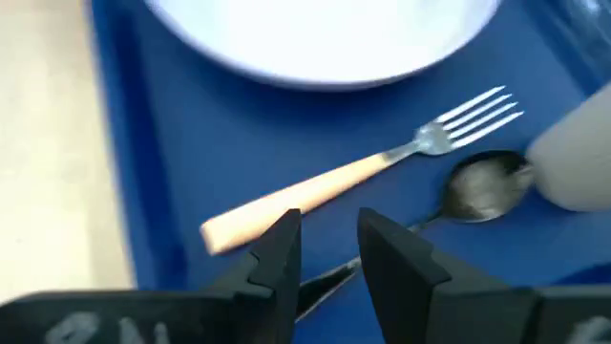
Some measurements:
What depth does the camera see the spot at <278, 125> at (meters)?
Approximately 0.197 meters.
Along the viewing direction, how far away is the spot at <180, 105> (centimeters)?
Estimated at 19.8 centimeters.
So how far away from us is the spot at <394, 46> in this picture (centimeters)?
About 19.0 centimeters from the camera.
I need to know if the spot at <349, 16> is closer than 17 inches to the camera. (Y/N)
Y
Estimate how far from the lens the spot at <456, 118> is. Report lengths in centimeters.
Somewhere near 20.6 centimeters.
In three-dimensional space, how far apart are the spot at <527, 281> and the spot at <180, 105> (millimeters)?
They're about 233 millimeters apart.
